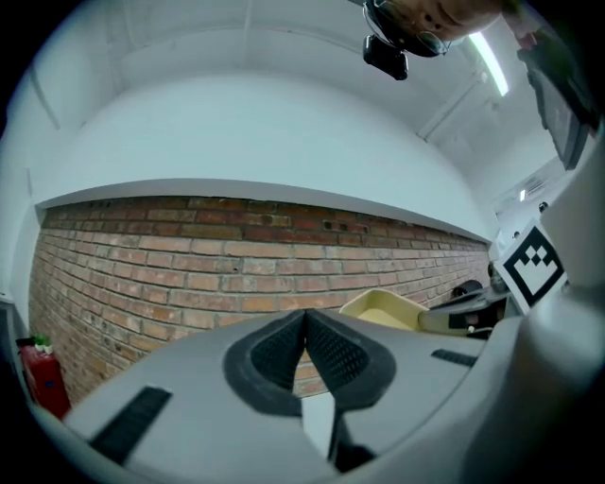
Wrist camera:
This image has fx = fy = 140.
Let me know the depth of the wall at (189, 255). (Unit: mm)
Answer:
396
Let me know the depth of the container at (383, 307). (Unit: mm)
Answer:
206
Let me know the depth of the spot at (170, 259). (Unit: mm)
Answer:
371
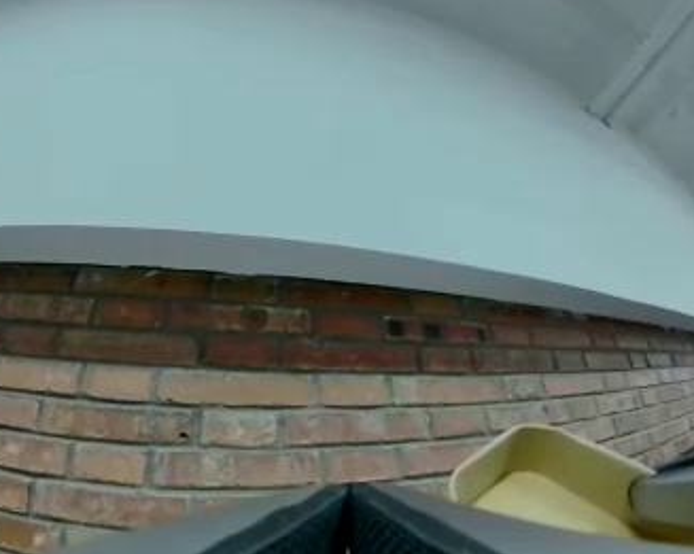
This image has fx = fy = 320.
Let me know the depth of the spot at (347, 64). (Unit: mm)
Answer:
784
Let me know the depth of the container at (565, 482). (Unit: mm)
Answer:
161
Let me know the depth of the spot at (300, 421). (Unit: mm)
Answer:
421
